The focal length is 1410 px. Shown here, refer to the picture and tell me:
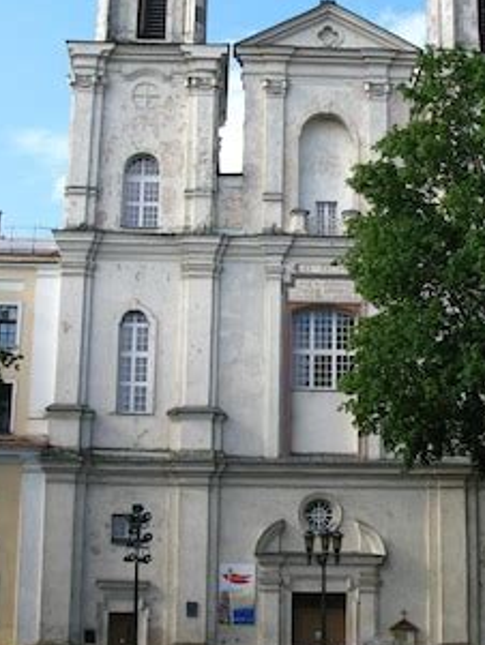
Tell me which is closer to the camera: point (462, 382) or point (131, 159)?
point (462, 382)

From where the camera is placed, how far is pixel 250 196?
42.7 meters

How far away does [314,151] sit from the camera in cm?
4316

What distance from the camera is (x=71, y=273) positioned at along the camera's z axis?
42.0 m

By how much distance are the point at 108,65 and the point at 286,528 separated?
15126 mm

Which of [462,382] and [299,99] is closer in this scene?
[462,382]

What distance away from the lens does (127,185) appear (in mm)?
42960

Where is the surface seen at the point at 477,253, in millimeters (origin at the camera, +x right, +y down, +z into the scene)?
(5560, -1621, 33016)

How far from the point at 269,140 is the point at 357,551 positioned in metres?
12.6

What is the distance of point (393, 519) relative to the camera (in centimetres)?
4083

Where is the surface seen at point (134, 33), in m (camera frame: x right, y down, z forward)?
(-3.41, -9.11, 44.10)

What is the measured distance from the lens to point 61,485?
4063cm

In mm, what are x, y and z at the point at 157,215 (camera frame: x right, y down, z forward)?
(-2559, -3253, 42700)

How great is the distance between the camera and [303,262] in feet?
138

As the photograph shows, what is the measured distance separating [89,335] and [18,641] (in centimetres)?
883

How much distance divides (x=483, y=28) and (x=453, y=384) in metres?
15.8

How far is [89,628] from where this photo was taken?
40.1 metres

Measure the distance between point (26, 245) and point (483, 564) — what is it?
58.4 feet

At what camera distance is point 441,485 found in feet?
133

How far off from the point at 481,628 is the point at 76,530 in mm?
11781

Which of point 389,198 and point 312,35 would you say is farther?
point 312,35
